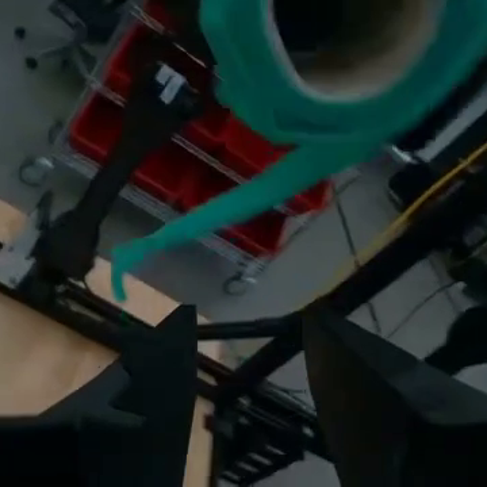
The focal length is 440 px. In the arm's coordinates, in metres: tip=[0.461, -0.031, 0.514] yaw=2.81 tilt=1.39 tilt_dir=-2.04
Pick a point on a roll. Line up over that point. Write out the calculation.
Roll: pixel (344, 61)
Going straight down, the gripper lands: below the picture
Offset right in the picture ≈ -0.019 m
Offset up in the picture ≈ 0.018 m
Picture right, in the arm's axes = (cos(yaw), sin(yaw)) = (cos(2.81), sin(2.81)) = (-0.946, 0.326)
Picture up, in the arm's axes = (-sin(yaw), cos(yaw)) = (-0.326, -0.946)
Move = offset right × picture right + offset up × picture up = -0.019 × (-0.946, 0.326) + 0.018 × (-0.326, -0.946) = (0.012, -0.023) m
Goal = tip + move = (0.461, -0.031) + (0.012, -0.023) = (0.473, -0.054) m
Length of the move = √(0.012² + (-0.023)²) = 0.026 m
Lined up before the move (within 0.02 m)? 0.026 ≥ 0.02, so no
